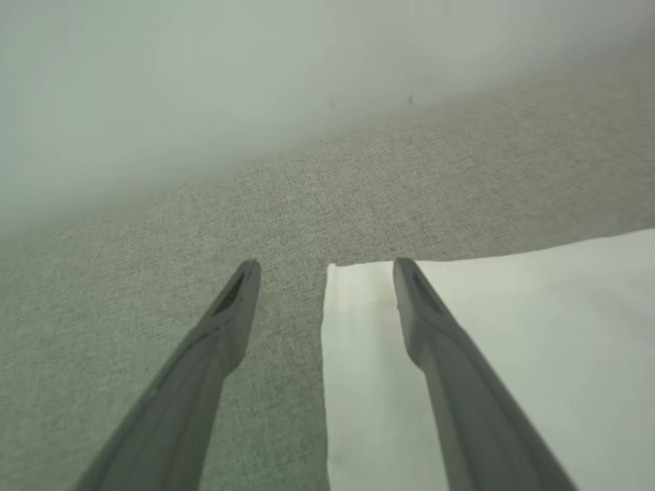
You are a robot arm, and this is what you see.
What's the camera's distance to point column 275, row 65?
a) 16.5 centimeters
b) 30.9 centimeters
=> b) 30.9 centimeters
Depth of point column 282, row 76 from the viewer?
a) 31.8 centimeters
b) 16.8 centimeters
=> a) 31.8 centimeters
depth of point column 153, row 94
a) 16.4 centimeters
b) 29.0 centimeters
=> b) 29.0 centimeters
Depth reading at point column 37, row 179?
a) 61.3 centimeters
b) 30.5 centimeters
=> b) 30.5 centimeters
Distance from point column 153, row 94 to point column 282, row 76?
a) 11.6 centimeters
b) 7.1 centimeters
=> a) 11.6 centimeters
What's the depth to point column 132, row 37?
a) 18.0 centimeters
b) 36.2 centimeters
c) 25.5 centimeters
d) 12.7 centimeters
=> c) 25.5 centimeters
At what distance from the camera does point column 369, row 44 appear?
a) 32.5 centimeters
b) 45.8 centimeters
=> a) 32.5 centimeters
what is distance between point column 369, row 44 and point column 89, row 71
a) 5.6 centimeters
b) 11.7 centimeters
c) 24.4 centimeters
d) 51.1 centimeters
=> c) 24.4 centimeters
